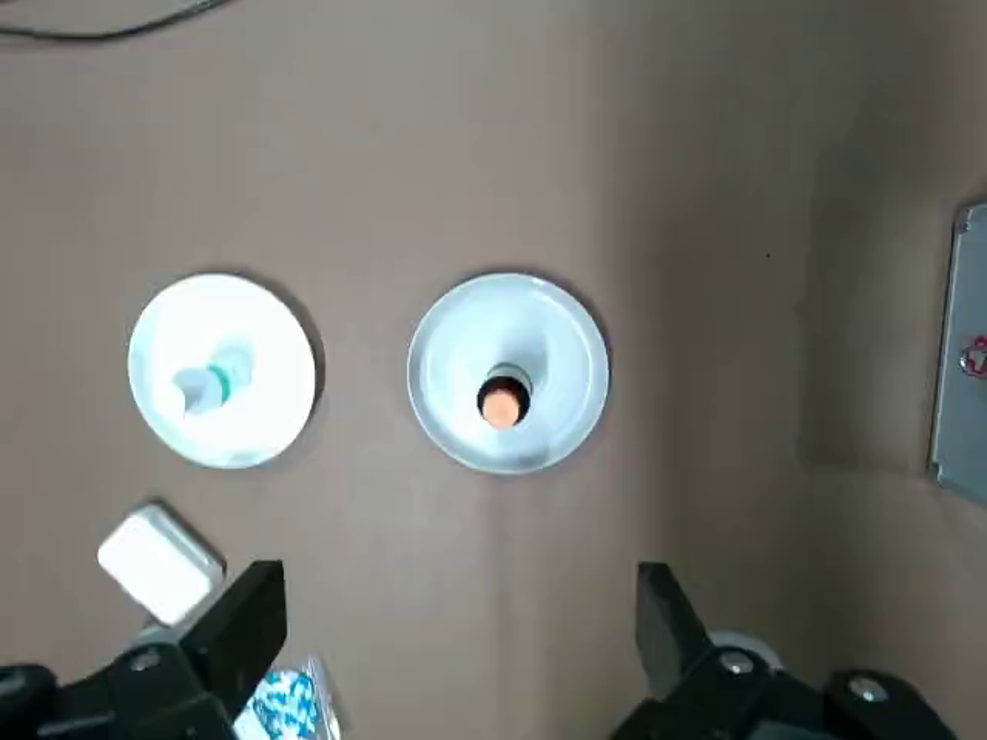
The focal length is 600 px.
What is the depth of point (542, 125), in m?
0.526
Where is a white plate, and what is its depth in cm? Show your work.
Position in the image: (505, 316)
Edge pixels: (437, 302), (579, 444)
Size in the image = sqrt((579 - 437)**2 + (444 - 302)**2) = 201 px
Real size ~ 18.4 cm
Distance = focal length * real size / size in the image = 600 * 18.4 / 201 = 54.9 cm
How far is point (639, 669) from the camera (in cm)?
60.9
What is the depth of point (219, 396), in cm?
54.0
